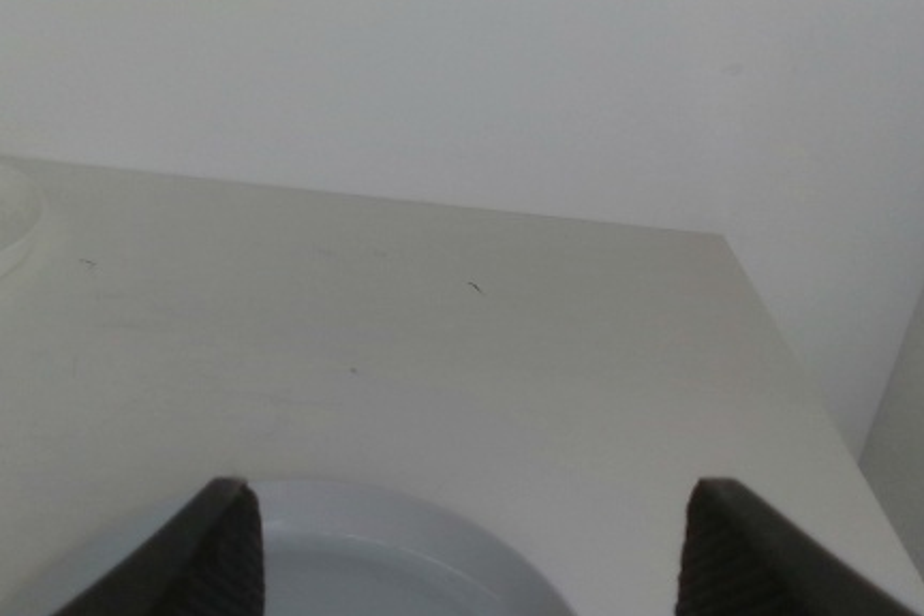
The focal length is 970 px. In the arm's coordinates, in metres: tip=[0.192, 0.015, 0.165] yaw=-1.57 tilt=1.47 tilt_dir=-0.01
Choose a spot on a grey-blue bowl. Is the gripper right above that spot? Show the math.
Grey-blue bowl: pixel (321, 584)
Where the gripper would land: below the image
Gap right in the image ~ -0.027 m
Gap up in the image ~ 0.157 m
Image right, in the arm's axes = (cos(yaw), sin(yaw)) = (cos(-1.57), sin(-1.57)) = (0.001, -1.000)
Image up, in the arm's axes = (-sin(yaw), cos(yaw)) = (1.000, 0.001)
Move = gap right * image right + gap up * image up = -0.027 * (0.001, -1.000) + 0.157 * (1.000, 0.001) = (0.157, 0.027) m
Goal = tip + move = (0.192, 0.015) + (0.157, 0.027) = (0.349, 0.042) m
Length of the move = sqrt(0.157**2 + 0.027**2) = 0.159 m
Lined up (within 0.02 m)? 0.159 >= 0.02, so no
